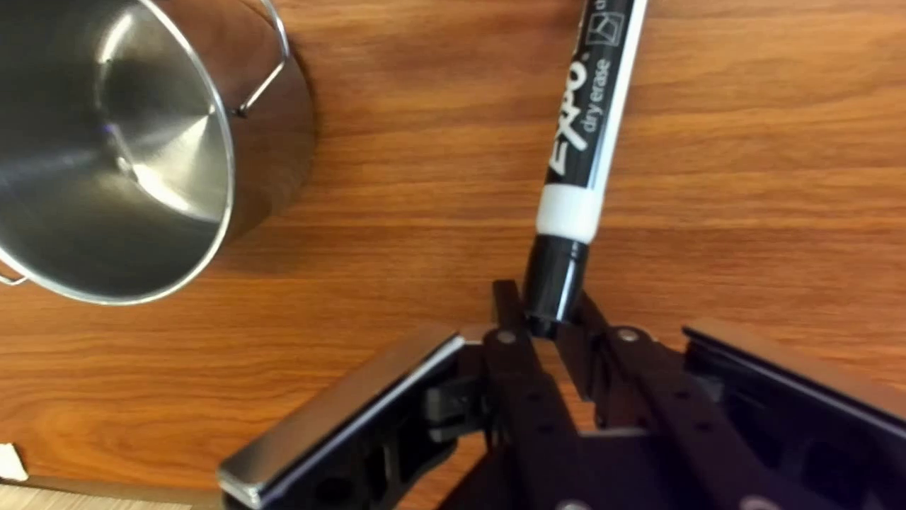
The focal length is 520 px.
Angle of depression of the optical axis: 68 degrees
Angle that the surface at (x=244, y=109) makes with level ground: 88 degrees
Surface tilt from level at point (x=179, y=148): 7 degrees
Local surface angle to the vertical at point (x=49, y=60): 0 degrees
